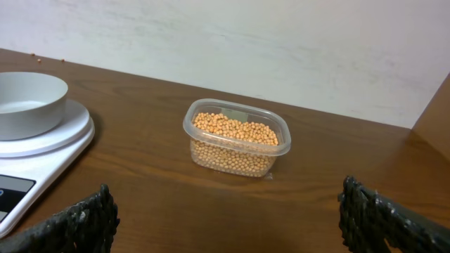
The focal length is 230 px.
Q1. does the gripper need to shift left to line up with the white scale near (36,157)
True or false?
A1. True

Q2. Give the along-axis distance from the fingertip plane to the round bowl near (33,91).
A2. 25.1 cm

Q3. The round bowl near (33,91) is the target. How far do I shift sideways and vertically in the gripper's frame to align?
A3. Left: 28.2 cm, down: 2.2 cm

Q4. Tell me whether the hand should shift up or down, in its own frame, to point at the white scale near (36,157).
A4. Down

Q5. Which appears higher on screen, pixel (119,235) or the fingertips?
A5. The fingertips

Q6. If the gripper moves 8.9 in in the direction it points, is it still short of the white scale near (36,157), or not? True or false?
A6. False

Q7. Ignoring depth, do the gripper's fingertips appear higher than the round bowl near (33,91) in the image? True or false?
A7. False

